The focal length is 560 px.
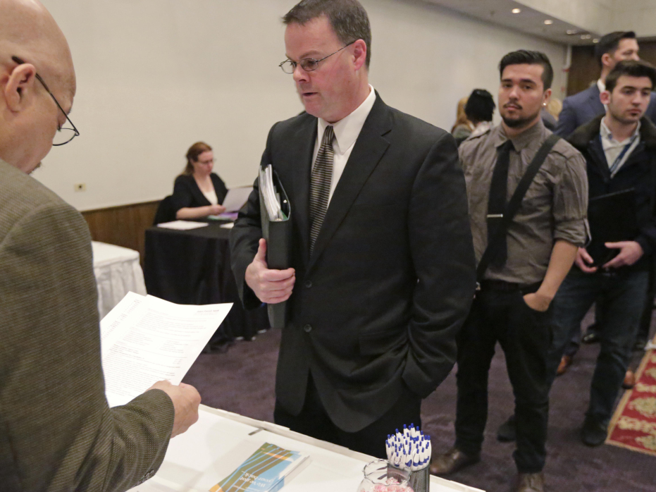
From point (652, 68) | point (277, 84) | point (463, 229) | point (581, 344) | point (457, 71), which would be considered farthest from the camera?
point (457, 71)

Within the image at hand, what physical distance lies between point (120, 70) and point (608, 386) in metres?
4.11

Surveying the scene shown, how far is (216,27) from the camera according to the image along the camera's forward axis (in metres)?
5.21

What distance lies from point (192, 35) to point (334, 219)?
14.1 ft

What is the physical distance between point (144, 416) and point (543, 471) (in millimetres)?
2148

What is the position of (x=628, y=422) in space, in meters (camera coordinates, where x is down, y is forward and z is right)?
(0.89, 2.81, 1.52)

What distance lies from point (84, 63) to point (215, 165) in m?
1.57

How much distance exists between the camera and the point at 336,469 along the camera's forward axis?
1.12m

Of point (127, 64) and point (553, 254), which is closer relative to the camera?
point (553, 254)

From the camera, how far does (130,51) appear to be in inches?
180

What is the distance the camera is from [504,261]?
2.07 meters

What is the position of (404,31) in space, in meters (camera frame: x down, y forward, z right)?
(-2.98, 7.75, 1.06)

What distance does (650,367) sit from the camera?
3485 millimetres

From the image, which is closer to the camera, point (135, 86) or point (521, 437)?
point (521, 437)

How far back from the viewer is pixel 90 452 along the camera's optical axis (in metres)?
0.63

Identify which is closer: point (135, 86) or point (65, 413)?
point (65, 413)

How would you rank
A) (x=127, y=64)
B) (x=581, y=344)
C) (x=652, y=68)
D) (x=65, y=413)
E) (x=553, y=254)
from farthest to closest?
1. (x=127, y=64)
2. (x=581, y=344)
3. (x=652, y=68)
4. (x=553, y=254)
5. (x=65, y=413)

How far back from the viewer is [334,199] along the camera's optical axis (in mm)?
1322

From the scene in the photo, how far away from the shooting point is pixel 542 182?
6.61ft

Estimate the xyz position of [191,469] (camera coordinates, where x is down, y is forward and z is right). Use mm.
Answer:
(455, 1143, -279)

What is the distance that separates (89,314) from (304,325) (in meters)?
0.80

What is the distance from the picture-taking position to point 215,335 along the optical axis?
393 centimetres

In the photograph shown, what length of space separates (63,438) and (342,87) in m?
0.98
